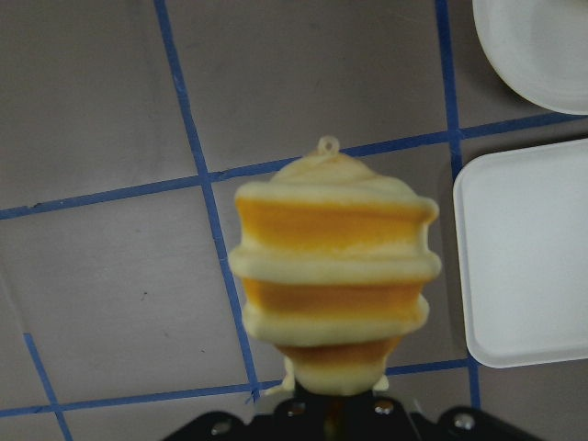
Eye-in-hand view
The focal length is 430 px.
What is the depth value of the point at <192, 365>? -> Approximately 47.6 cm
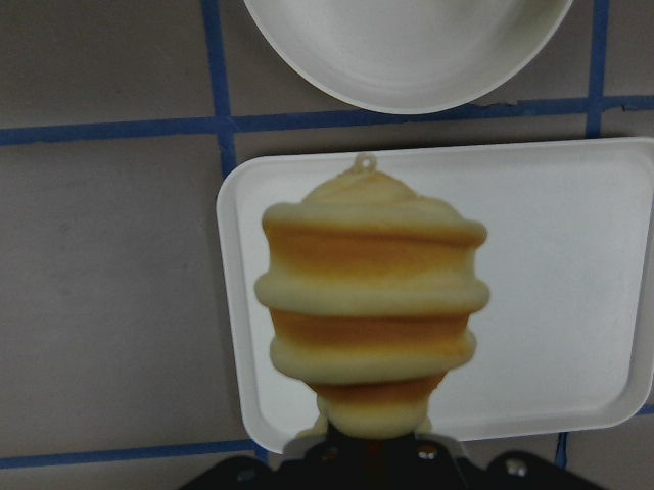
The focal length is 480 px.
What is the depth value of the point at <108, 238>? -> Approximately 31.4 cm
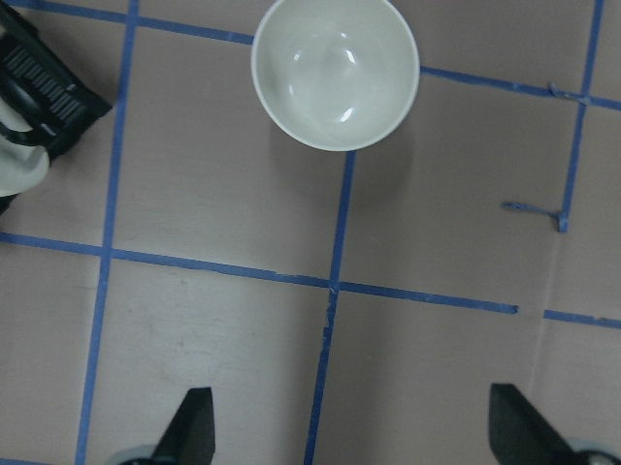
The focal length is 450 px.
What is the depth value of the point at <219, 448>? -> Approximately 48.7 cm
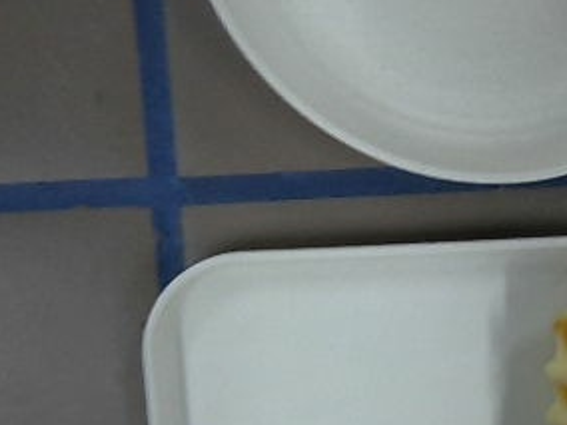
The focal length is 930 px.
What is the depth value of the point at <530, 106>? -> Approximately 30.9 cm
